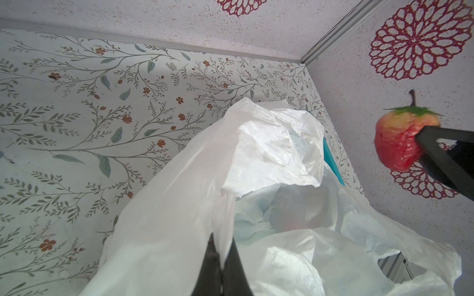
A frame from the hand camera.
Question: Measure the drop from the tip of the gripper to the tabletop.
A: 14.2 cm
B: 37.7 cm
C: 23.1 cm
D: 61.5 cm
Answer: C

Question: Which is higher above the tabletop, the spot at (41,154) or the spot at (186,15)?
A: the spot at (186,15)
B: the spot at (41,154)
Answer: A

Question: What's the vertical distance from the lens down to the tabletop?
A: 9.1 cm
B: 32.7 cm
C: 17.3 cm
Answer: B

